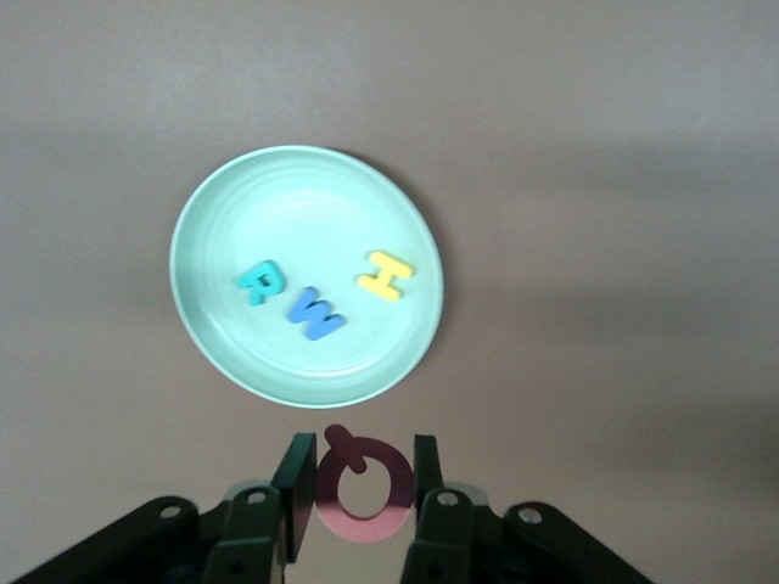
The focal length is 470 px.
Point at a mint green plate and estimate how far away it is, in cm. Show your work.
Pixel: (307, 209)
Edge pixels: (171, 276), (442, 276)
Span in the image = 442 - 171 = 271 px
Physical span ~ 20.0 cm
Distance from the camera = focal length * physical span / span in the image = 470 * 20.0 / 271 = 34.7 cm
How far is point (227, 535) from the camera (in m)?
0.098
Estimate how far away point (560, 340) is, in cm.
36.4
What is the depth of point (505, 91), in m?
0.308
